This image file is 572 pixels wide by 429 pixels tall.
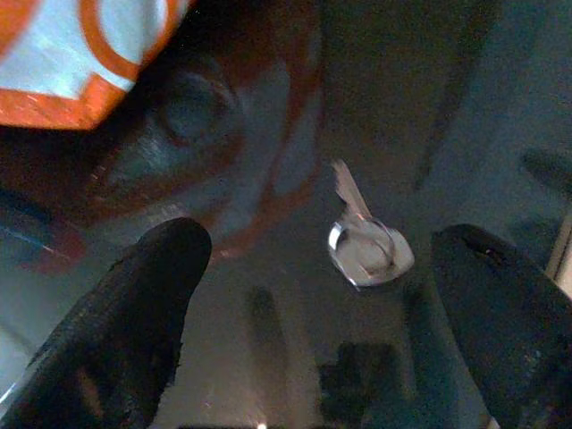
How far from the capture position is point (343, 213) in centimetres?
15.8

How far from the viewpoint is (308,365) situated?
0.146 meters

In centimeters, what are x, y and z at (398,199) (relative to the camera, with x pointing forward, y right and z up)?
(15.5, 4.6, 0.6)

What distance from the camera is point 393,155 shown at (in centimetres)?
16.2

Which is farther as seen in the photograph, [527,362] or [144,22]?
[144,22]

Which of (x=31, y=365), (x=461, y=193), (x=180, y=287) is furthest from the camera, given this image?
(x=461, y=193)

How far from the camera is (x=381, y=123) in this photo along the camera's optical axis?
6.66 inches

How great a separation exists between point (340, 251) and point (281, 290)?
3.1cm

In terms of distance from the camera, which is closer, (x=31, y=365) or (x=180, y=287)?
(x=31, y=365)

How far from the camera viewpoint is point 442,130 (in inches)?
6.34

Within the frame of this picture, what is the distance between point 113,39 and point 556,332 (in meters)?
0.191

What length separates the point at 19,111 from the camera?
161 mm

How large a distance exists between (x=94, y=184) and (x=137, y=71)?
6.6 cm

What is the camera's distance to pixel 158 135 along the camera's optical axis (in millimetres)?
195

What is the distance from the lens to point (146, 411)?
0.065 meters

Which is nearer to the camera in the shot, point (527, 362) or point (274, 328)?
point (527, 362)

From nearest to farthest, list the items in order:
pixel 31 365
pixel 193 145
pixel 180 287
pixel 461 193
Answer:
pixel 31 365 → pixel 180 287 → pixel 461 193 → pixel 193 145

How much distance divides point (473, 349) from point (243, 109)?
15.2cm

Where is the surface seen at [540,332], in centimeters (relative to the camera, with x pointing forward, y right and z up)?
(6.2, 4.3, -2.0)

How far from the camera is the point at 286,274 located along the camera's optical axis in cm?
15.8

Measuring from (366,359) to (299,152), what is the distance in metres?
0.095

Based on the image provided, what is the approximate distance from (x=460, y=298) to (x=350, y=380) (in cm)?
7.7

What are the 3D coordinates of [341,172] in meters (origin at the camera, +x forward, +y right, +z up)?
(0.163, 0.024, 0.018)
